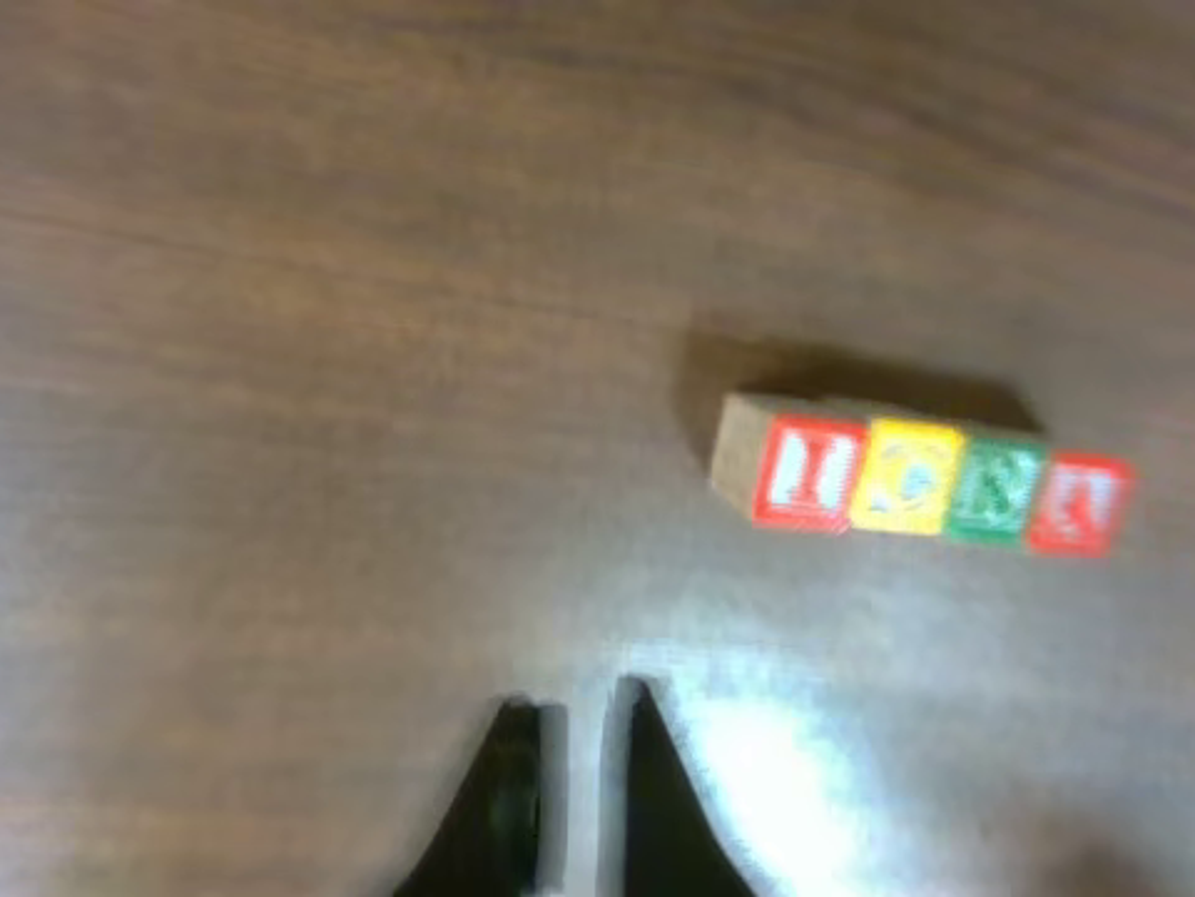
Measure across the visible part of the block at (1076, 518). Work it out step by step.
True size ≈ 3.1 cm
Opposite edges: (1065, 555), (1095, 457)
Apparent size = √((1095 − 1065)² + (555 − 457)²) = 102 px
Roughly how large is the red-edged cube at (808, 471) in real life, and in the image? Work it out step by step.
True size ≈ 3.0 cm
Opposite edges: (797, 526), (820, 419)
Apparent size = √((820 − 797)² + (526 − 419)²) = 109 px
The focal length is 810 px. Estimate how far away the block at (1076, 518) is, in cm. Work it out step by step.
Depth = focal length × true size ÷ apparent size = 810 × 3.1 ÷ 102 = 24.6 cm
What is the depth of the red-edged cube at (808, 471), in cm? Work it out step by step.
Depth = focal length × true size ÷ apparent size = 810 × 3.0 ÷ 109 = 22.3 cm
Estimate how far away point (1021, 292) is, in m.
0.25
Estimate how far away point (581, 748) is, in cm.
26.3
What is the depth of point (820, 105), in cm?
22.2
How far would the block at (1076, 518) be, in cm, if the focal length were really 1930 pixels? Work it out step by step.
Depth = focal length × true size ÷ apparent size = 1930 × 3.1 ÷ 102 = 58.7 cm
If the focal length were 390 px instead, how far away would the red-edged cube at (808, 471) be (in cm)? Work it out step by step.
Depth = focal length × true size ÷ apparent size = 390 × 3.0 ÷ 109 = 10.7 cm
